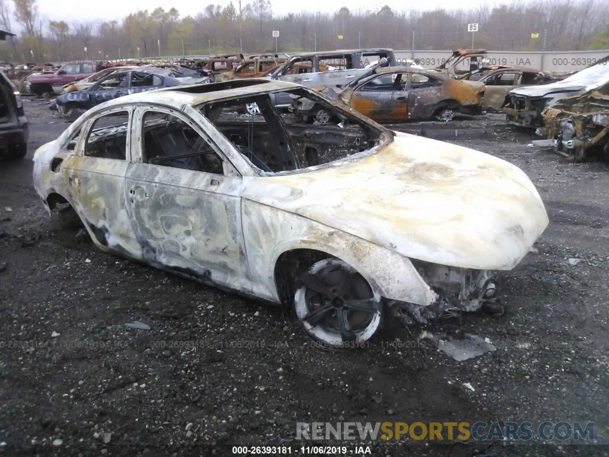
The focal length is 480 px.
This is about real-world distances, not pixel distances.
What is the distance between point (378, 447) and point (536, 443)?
0.76m

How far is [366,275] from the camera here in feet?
8.68

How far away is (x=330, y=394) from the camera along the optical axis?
8.79 ft

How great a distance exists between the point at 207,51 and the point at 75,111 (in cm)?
3663

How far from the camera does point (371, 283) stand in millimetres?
2648

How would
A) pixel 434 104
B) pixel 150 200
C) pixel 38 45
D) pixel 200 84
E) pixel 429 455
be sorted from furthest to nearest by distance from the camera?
pixel 38 45
pixel 434 104
pixel 200 84
pixel 150 200
pixel 429 455

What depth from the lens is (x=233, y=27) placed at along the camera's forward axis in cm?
5150

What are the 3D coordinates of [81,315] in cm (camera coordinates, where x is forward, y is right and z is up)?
(361, -168, -66)

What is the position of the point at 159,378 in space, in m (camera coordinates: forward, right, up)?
(2.87, -0.87, -0.90)

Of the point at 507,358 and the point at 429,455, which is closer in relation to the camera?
the point at 429,455

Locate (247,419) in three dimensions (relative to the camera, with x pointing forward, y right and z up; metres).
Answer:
(2.53, -0.30, -1.01)

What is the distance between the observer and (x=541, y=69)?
21.8 m

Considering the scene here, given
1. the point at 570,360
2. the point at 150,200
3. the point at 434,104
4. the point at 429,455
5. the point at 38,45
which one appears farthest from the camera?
the point at 38,45

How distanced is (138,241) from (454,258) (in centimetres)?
249

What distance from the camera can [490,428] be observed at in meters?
2.40

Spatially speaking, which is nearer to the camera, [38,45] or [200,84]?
[200,84]

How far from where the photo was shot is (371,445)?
2.34 m

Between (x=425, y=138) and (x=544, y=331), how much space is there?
6.59ft

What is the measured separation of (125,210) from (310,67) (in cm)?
1074

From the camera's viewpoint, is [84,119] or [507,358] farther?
[84,119]

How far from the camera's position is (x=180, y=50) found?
50000mm

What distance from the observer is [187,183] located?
335 centimetres

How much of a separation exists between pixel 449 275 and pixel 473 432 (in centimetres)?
85
